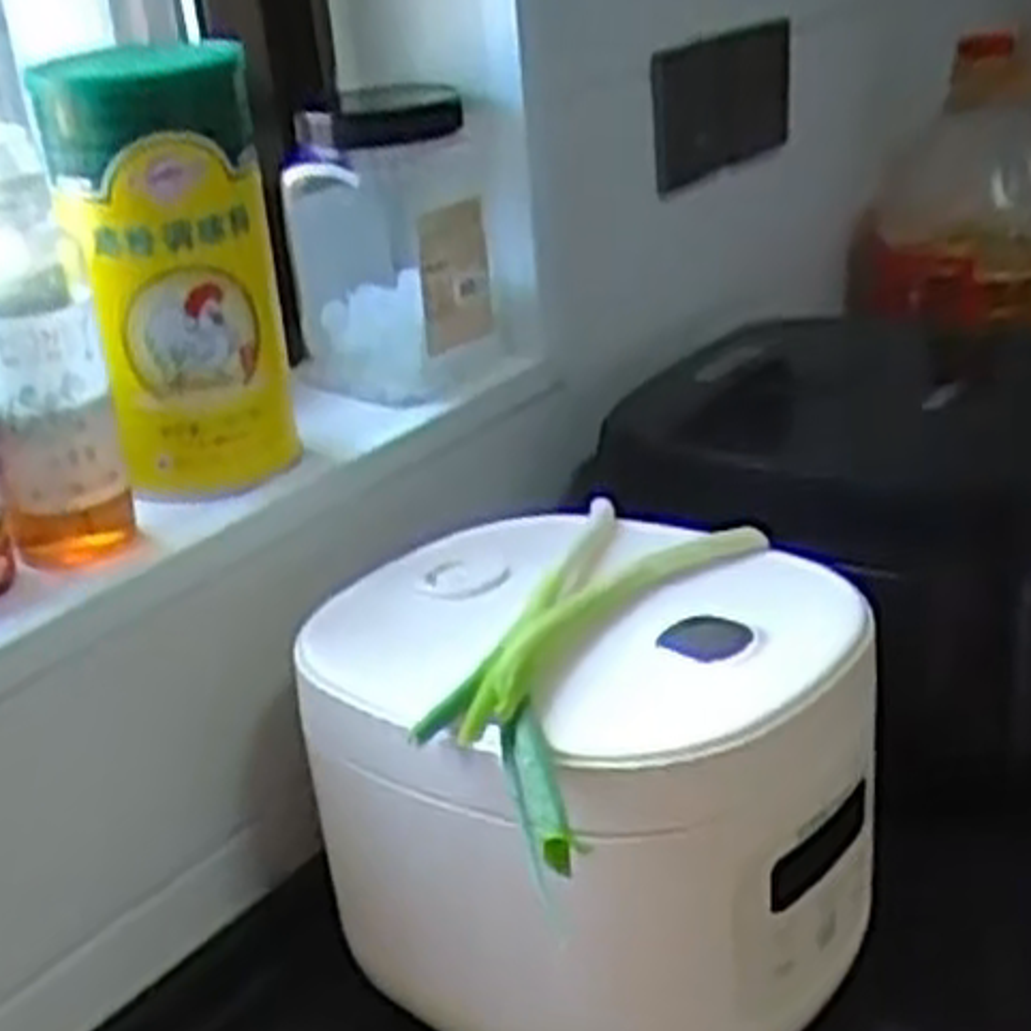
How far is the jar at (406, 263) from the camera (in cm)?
94.2
